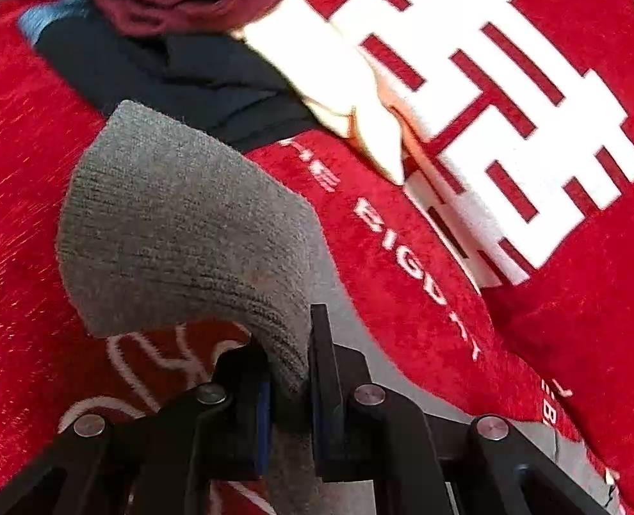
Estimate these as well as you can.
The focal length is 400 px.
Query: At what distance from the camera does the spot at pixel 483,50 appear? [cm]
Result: approx. 33.3 cm
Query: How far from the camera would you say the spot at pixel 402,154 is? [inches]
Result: approx. 15.8 in
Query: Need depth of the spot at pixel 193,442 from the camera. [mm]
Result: approx. 63 mm
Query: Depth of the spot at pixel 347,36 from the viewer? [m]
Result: approx. 0.349 m
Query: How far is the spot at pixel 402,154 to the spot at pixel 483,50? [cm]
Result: approx. 14.1 cm
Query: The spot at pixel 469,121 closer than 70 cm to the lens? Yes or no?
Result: yes
